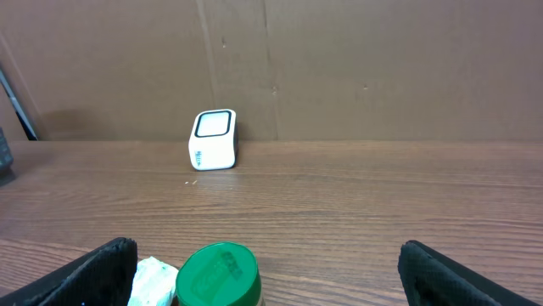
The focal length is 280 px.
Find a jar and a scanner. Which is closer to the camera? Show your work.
Jar: pixel (218, 274), depth ≈ 21.7 cm
Scanner: pixel (212, 139), depth ≈ 53.8 cm
Comparison: 21.7 < 53.8
Answer: jar
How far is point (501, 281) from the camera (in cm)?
27.2
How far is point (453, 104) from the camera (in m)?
0.527
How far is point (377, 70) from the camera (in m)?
0.536
